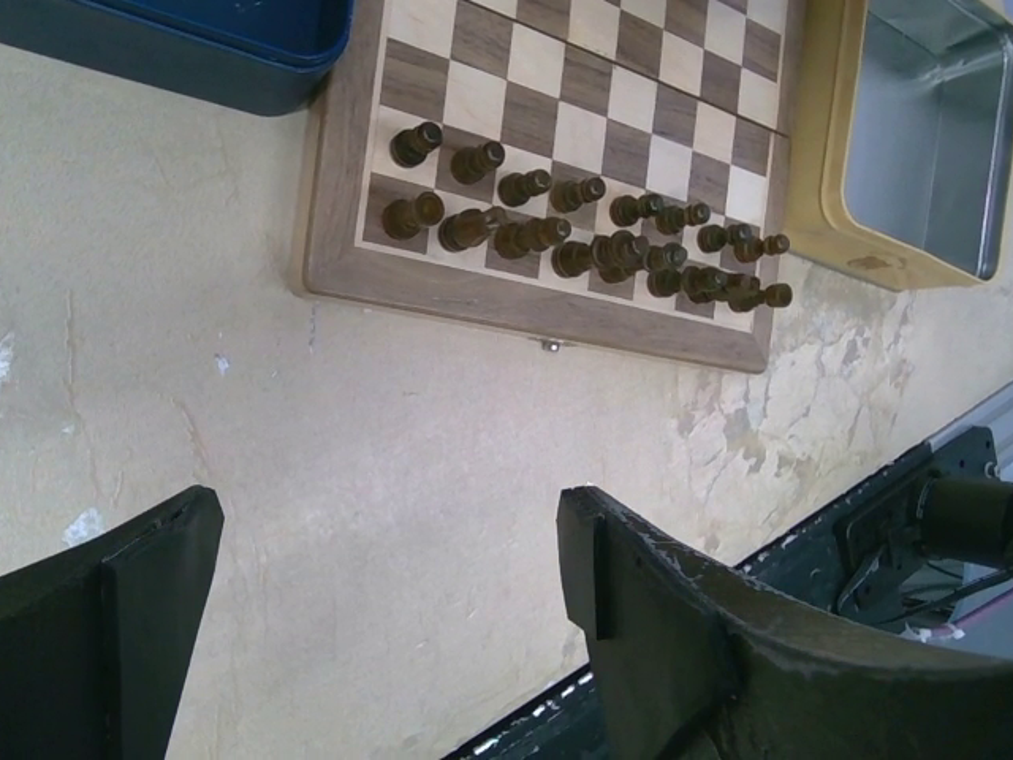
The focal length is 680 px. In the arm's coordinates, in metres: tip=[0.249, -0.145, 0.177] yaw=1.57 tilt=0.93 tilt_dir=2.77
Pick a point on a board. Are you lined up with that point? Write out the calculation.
Board: at (626, 91)
Spot straight below the gripper: (245, 447)
Error right in the image ≈ 0.186 m
Error up in the image ≈ 0.183 m
Image right, in the arm's axes = (cos(yaw), sin(yaw)) = (cos(1.57), sin(1.57)) = (0.001, 1.000)
Image up, in the arm's axes = (-sin(yaw), cos(yaw)) = (-1.000, 0.001)
Move = error right × image right + error up × image up = 0.186 × (0.001, 1.000) + 0.183 × (-1.000, 0.001) = (-0.183, 0.186) m
Target = tip + move = (0.249, -0.145) + (-0.183, 0.186) = (0.066, 0.041) m
Length of the move = √((-0.183)² + 0.186²) = 0.261 m
Lined up (within 0.02 m)? 0.261 ≥ 0.02, so no
